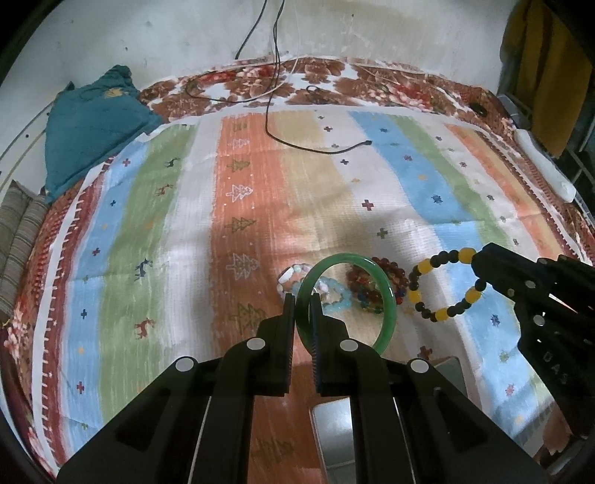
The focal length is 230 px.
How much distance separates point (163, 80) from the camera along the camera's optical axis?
0.579m

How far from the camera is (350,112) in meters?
0.513

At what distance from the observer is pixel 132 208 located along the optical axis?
1.053 ft

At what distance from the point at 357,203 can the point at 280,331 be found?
0.282m

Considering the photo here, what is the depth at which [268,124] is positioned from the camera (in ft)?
1.488

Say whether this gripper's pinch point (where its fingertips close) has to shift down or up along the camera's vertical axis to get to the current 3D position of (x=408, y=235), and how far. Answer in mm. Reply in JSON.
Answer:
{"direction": "up", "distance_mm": 50}

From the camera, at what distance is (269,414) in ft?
0.583

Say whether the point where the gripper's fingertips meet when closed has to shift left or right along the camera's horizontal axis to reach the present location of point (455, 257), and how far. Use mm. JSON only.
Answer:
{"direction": "right", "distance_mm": 110}

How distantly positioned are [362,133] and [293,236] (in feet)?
1.048

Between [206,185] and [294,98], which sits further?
[294,98]

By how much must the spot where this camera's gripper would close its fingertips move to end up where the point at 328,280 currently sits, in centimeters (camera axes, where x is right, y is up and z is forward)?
(3.3, -0.7, 14.1)

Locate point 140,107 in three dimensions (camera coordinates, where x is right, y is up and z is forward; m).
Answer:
(-0.483, 0.413, 0.461)

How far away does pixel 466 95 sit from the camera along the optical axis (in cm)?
65.8

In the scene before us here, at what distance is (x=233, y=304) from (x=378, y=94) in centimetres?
74.6

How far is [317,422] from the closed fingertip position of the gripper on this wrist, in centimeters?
9.7

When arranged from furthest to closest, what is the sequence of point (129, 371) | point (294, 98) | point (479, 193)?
point (294, 98), point (479, 193), point (129, 371)

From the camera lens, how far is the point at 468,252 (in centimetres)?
12.4

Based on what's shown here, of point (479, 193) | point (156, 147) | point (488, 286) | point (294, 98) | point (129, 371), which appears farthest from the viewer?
point (294, 98)

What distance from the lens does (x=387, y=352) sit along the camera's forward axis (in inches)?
8.81

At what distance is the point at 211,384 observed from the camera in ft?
0.209

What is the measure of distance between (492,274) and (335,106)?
58.0 cm

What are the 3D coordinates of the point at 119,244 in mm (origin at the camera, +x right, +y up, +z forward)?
(-288, 1, 279)

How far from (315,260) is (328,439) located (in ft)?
0.671

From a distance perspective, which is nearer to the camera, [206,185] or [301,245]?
[301,245]

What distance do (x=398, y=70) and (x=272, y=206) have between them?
844 millimetres

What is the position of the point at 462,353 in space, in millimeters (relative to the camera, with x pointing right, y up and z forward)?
(202, -135, 211)

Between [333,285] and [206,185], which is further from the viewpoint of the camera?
[206,185]
